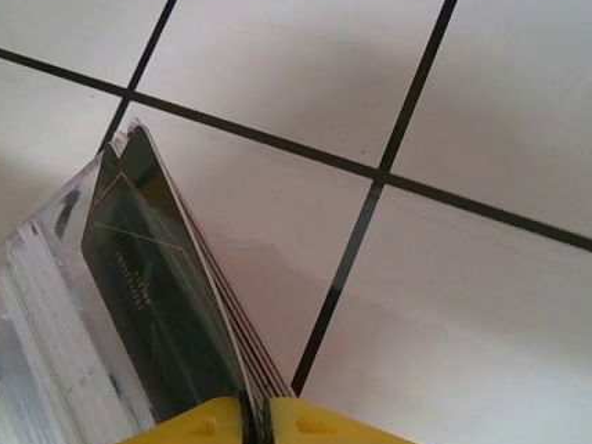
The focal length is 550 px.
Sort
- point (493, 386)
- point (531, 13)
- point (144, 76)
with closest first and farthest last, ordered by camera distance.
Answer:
point (493, 386), point (531, 13), point (144, 76)

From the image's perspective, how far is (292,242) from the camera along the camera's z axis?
0.587ft

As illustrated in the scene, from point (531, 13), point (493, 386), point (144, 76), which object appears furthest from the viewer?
point (144, 76)

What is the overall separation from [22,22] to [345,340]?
0.184 metres

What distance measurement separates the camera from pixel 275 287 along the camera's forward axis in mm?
177

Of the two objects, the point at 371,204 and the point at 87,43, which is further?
the point at 87,43

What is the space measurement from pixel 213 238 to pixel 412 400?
0.264ft

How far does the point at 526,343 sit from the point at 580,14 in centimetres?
10.4

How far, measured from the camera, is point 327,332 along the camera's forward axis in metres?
0.171

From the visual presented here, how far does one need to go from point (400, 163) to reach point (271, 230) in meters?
0.047

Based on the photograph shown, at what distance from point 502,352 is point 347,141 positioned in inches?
3.13

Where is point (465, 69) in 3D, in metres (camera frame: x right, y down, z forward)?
(0.054, -0.049, 0.181)

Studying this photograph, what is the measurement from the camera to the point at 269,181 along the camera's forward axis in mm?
185

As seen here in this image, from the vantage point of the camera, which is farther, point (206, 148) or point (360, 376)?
point (206, 148)

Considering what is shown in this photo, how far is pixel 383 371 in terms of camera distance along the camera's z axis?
0.543 ft

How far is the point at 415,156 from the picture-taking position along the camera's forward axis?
0.178 metres

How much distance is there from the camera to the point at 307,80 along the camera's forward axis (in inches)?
7.51

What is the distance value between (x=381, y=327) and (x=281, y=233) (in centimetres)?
4.3

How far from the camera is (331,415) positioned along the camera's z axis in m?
0.083

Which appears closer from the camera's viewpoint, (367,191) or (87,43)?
(367,191)

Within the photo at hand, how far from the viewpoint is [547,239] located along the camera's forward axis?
16.6 centimetres

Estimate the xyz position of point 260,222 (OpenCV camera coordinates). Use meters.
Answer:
(-0.012, 0.000, 0.183)

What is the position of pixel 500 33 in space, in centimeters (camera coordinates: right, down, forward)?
(6.5, -6.1, 18.2)
